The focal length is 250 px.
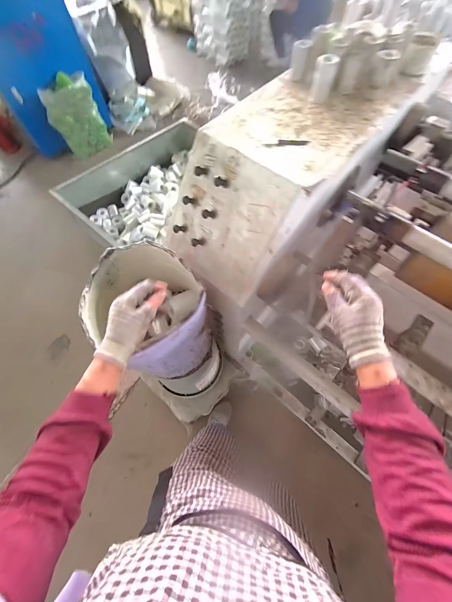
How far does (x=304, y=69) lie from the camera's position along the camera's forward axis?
67.1cm

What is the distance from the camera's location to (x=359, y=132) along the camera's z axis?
23.26 inches

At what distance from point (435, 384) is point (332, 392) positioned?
22.6 centimetres

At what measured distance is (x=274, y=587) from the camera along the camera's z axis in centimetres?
20.9

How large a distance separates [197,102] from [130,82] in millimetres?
572

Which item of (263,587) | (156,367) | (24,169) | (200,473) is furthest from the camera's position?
(24,169)

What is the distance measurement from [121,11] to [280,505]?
9.652 feet

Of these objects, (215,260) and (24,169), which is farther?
(24,169)

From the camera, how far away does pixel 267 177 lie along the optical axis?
549mm

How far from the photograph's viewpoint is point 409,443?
11.08 inches

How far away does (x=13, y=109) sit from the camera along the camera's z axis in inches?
64.22

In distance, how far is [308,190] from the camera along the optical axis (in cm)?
51.6

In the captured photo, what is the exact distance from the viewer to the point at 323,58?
1.889 feet

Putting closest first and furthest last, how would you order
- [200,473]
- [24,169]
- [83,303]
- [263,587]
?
1. [263,587]
2. [200,473]
3. [83,303]
4. [24,169]

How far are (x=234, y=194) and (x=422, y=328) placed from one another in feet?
2.243

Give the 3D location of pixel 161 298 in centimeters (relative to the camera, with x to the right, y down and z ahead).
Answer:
(-11.0, -0.4, 43.0)

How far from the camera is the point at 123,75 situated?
195.2 cm

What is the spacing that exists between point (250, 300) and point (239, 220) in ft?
0.678

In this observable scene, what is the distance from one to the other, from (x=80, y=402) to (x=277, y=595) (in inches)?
11.42

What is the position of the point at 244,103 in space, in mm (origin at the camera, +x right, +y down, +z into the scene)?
(48, -503, 644)

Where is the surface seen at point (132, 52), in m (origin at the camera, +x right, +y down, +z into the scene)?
(-0.713, -1.901, 1.930)

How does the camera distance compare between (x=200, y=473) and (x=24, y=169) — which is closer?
(x=200, y=473)
